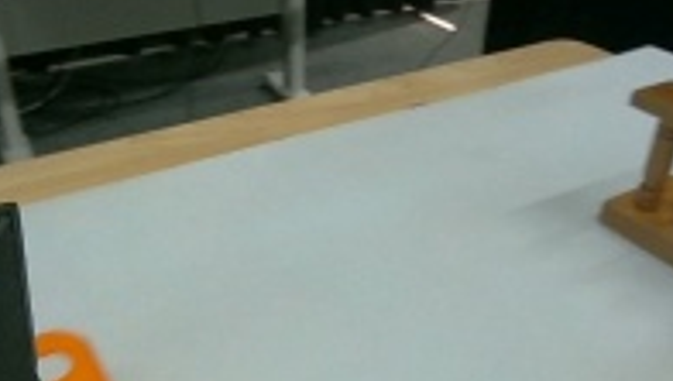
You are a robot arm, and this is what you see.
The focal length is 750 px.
### Say the depth of the point at (60, 87). I need it in centimetres.
212.1 centimeters

### For this image, determine the depth of the point at (245, 142). I need it in centimetres.
56.9 centimeters

### Compared with the point at (115, 279), is the point at (56, 180) closer to the camera? Answer yes or no.
no

### At what distance from the camera does the point at (231, 97) appear in centimetres?
209.2 centimeters

### Now find how far the point at (231, 97) is from the point at (609, 272). I need it in centimetres.
176.8 centimeters

### Guess how far the point at (454, 379) is from the lens. I need it in centimetres.
33.6 centimeters

### So how far away from us is the point at (609, 272) in this picture in centimetres?
40.7 centimeters

